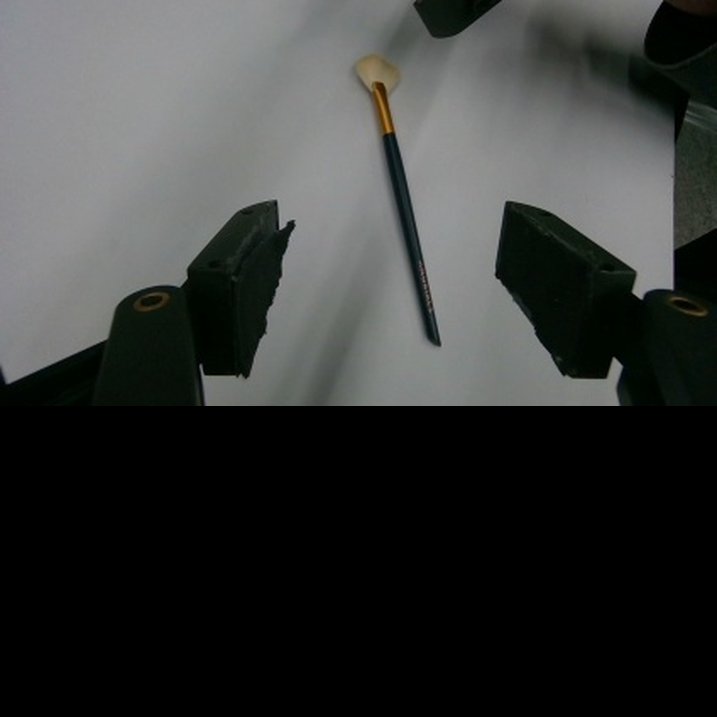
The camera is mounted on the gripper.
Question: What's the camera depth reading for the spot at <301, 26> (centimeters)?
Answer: 22.9 cm.

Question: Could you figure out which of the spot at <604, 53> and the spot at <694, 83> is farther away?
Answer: The spot at <604, 53>.

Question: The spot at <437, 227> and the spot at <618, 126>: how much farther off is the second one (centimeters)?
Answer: 4.5 cm.

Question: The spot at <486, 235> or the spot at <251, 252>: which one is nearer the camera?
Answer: The spot at <251, 252>.

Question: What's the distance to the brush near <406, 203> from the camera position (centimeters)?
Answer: 18.8 cm.

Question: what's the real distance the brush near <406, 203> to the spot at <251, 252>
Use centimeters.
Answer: 12.0 cm.

